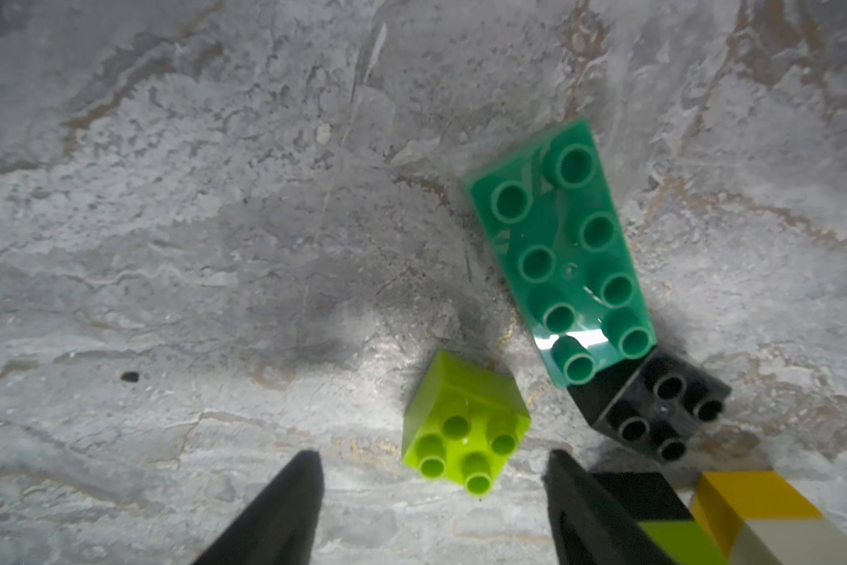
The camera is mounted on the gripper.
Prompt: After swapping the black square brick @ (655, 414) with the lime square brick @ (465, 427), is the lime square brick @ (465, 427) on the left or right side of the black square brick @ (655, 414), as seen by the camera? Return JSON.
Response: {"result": "right"}

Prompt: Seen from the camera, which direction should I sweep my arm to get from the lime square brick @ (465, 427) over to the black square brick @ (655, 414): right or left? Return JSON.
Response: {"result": "right"}

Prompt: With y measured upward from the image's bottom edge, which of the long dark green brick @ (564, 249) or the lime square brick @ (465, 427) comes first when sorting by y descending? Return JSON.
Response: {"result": "the long dark green brick"}

